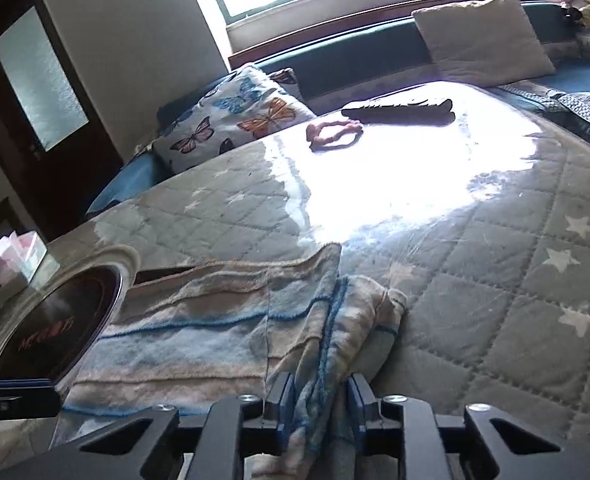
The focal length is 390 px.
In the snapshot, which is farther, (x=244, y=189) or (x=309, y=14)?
(x=309, y=14)

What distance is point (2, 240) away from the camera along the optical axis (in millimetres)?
550

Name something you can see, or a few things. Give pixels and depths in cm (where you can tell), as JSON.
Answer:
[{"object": "pink hair tie", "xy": [333, 134]}, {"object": "tissue box", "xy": [18, 252], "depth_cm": 53.7}, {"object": "towel", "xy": [214, 334], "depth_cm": 19.0}, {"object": "dark remote control", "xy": [398, 111], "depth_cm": 47.0}]

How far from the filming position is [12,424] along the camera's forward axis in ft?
0.810

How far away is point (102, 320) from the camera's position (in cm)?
34.0

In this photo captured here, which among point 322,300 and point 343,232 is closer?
point 322,300

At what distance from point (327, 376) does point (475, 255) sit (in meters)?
0.134

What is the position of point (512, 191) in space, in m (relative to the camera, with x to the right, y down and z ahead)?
(0.163, -0.041, 0.258)

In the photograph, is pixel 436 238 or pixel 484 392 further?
pixel 436 238

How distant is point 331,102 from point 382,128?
4.648 feet

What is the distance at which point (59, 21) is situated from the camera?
1596 millimetres

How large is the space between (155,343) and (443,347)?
0.513 feet

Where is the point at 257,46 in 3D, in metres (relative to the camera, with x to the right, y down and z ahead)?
(-0.222, -1.119, 2.015)

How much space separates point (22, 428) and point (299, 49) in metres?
1.913

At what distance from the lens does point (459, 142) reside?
35.6cm

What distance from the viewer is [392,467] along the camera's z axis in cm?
12.3

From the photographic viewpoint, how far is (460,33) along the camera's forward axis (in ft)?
4.932

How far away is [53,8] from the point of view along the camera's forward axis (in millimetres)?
1548
